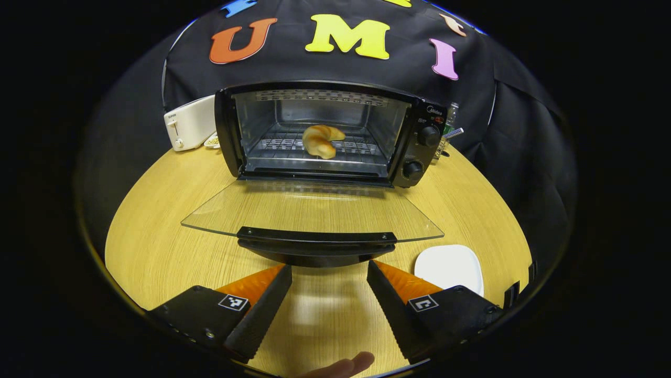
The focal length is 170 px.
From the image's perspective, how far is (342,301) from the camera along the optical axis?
14.5cm

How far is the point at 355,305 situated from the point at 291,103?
0.455 meters

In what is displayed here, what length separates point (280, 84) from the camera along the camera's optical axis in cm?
15.1

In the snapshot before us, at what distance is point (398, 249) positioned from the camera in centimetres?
19.9

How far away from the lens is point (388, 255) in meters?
0.191

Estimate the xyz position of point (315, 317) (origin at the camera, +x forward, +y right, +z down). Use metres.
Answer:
(0.128, -0.018, 0.146)

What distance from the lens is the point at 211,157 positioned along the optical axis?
1.057 ft

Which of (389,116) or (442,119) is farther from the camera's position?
(389,116)

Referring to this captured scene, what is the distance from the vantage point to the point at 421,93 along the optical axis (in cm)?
51.0

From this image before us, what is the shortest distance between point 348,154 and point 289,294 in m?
0.245

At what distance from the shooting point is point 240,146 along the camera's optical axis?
0.730ft

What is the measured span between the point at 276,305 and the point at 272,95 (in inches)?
12.20

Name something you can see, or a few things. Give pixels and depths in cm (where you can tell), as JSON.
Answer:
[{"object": "black door handle", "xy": [316, 242], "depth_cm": 11.8}, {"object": "white plate", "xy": [448, 264], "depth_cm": 17.2}, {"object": "electric oven", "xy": [408, 148], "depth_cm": 21.6}, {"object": "white toaster", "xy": [188, 123]}, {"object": "wooden worktop", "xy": [158, 242]}]

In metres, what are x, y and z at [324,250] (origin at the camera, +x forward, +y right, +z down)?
(0.119, -0.007, 0.049)

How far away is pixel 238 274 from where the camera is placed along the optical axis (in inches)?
5.97

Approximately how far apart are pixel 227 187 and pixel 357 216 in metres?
0.228

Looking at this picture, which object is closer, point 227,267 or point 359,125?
point 227,267
